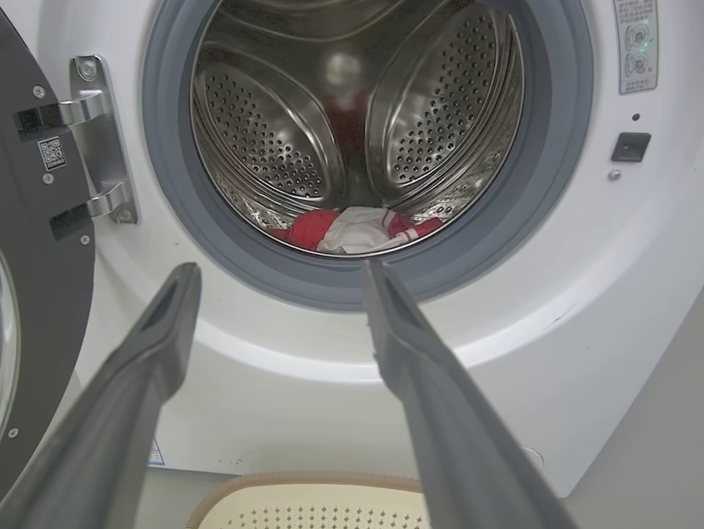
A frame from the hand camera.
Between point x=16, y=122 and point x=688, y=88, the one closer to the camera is point x=16, y=122.
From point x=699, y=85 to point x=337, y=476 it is 45.6 cm.
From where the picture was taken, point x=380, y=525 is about 47.5 cm away.
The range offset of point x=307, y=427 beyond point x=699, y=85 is 19.0 cm.
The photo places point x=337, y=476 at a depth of 44.7 cm.
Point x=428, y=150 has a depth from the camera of 73.5 cm.
